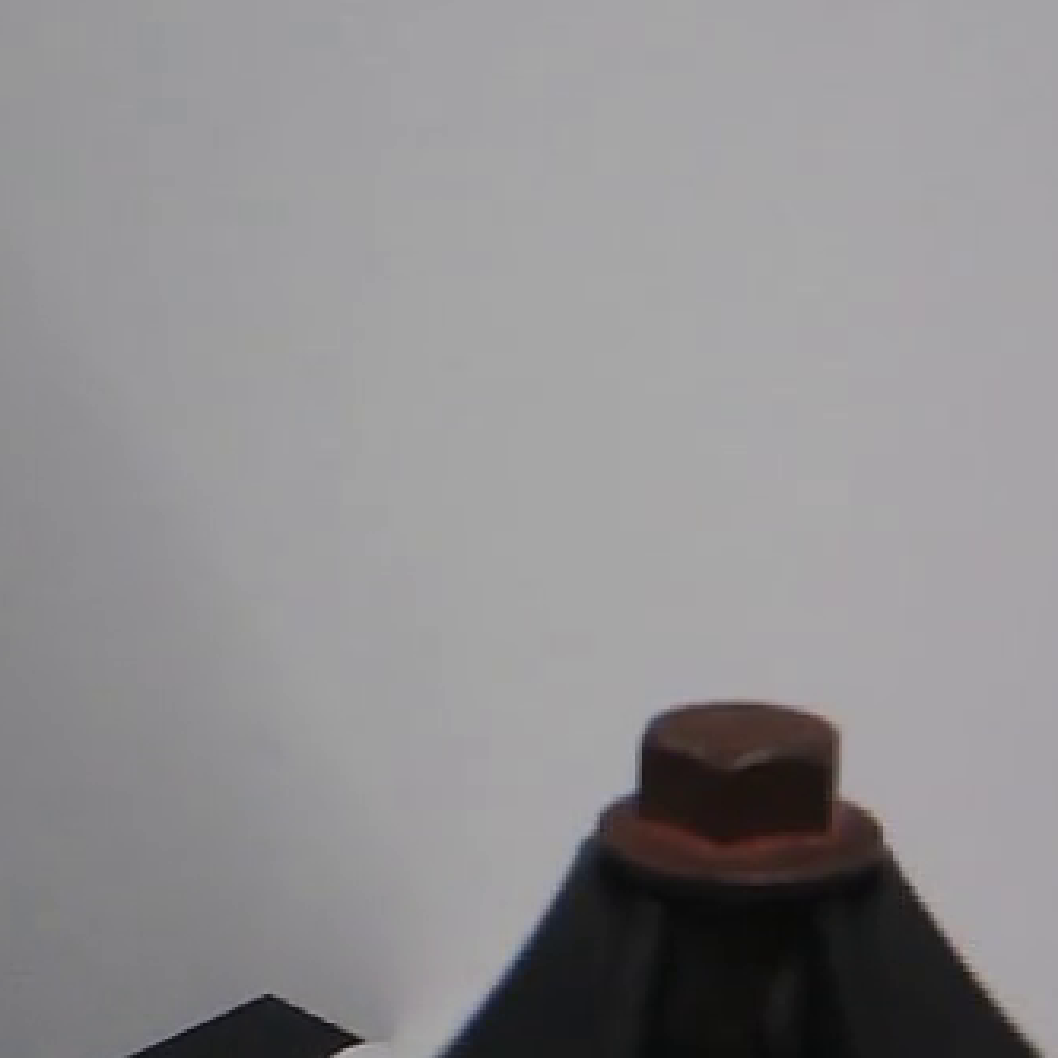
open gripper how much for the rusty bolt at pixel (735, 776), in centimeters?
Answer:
1.4 cm
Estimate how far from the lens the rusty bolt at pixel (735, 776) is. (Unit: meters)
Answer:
0.104 m
